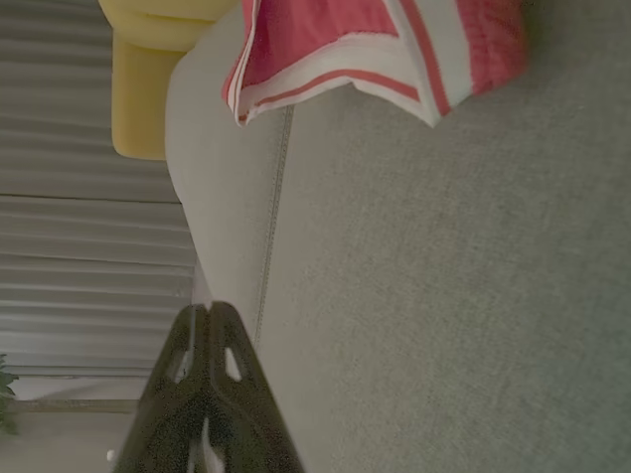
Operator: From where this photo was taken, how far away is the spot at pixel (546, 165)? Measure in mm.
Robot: roughly 160 mm
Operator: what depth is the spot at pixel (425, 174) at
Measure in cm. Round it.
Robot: roughly 21 cm
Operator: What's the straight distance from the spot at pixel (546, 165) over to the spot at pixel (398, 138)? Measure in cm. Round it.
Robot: roughly 8 cm
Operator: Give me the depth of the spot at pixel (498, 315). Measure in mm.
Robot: roughly 169 mm
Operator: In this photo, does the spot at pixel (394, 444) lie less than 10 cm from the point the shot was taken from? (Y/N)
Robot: N
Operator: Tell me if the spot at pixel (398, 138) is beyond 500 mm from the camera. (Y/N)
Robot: N
